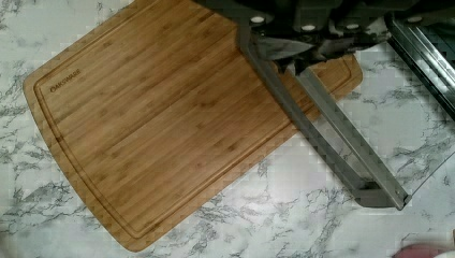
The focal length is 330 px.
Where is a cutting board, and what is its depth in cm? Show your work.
Position in the image: (161, 113)
Edges: (65, 177), (239, 53)
Size in pixels = √((239 − 65)² + (177 − 53)²) = 214 px
Physical size ≈ 29.3 cm
Depth = focal length × physical size ÷ size in pixels = 330 × 29.3 ÷ 214 = 45.2 cm
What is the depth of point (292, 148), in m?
0.46
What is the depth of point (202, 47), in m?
0.47
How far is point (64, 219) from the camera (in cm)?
45.1
